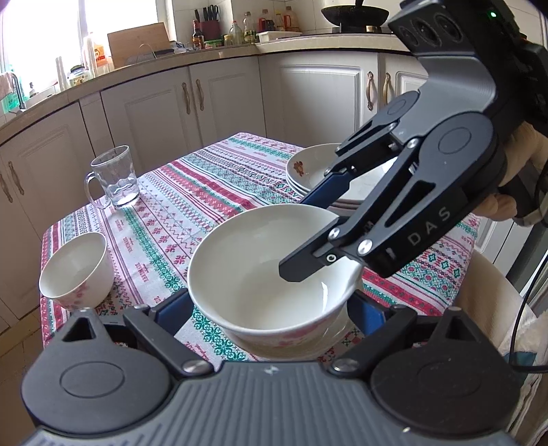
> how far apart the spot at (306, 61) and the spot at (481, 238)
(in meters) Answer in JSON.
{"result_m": 0.982}
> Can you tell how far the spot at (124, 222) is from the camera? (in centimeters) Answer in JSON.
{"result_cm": 38.4}
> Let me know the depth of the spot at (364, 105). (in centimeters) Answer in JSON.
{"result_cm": 81.9}
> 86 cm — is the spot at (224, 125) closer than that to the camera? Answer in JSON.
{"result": false}
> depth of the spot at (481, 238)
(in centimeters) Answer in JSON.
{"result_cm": 70.6}
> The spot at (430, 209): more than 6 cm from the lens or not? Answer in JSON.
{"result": true}
